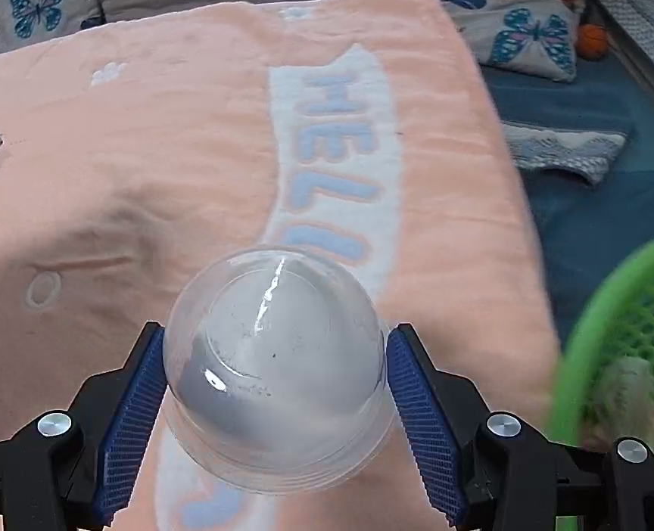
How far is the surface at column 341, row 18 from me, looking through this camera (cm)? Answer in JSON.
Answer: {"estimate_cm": 42.5}
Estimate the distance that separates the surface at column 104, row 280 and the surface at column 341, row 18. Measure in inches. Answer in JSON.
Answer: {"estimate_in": 13.6}
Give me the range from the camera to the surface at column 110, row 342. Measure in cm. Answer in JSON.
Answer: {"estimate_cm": 22.1}
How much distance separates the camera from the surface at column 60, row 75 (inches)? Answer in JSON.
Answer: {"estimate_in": 16.8}
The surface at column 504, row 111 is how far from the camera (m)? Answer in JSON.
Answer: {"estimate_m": 0.800}
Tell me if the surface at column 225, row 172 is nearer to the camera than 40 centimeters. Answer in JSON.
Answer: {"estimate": true}
